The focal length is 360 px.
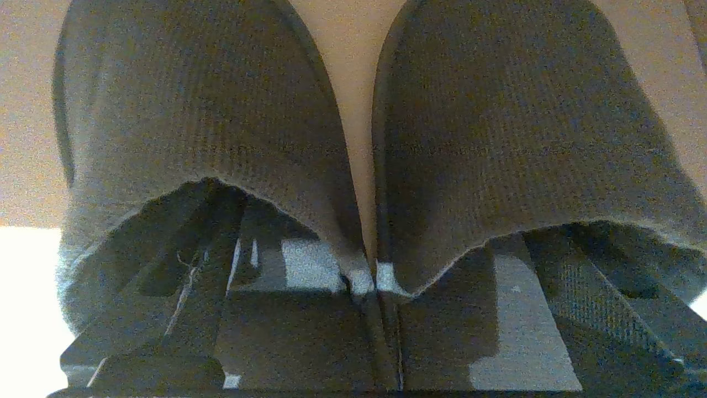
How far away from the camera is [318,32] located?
0.551 ft

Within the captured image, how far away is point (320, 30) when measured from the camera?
168 millimetres

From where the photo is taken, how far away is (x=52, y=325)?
123 mm

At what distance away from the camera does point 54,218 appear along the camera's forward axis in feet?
0.44

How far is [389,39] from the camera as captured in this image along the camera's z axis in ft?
0.55

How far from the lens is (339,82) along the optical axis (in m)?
0.17
